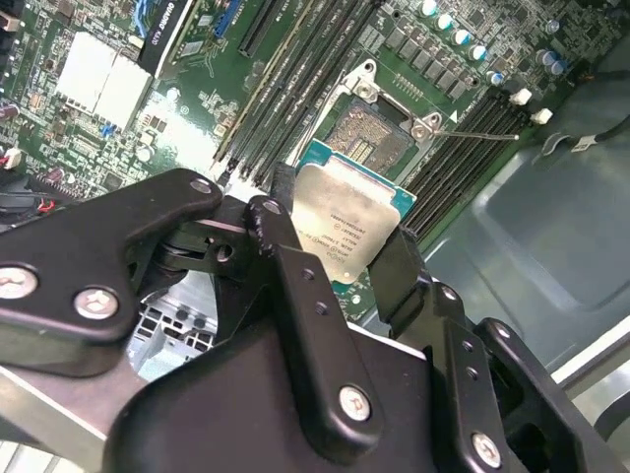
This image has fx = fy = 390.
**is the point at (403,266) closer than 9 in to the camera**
Yes

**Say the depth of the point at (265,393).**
2.5 in

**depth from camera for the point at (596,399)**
11.7 in

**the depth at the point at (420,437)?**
2.8 in

